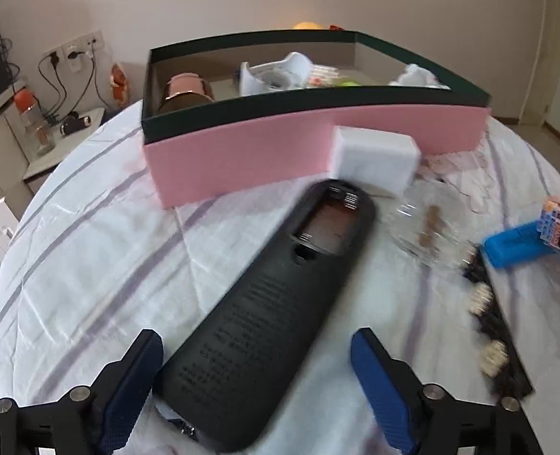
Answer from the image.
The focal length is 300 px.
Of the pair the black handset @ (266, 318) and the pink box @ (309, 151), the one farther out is the pink box.
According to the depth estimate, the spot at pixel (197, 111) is 5.4 inches from the camera.
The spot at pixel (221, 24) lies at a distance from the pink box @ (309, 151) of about 46.1 inches.
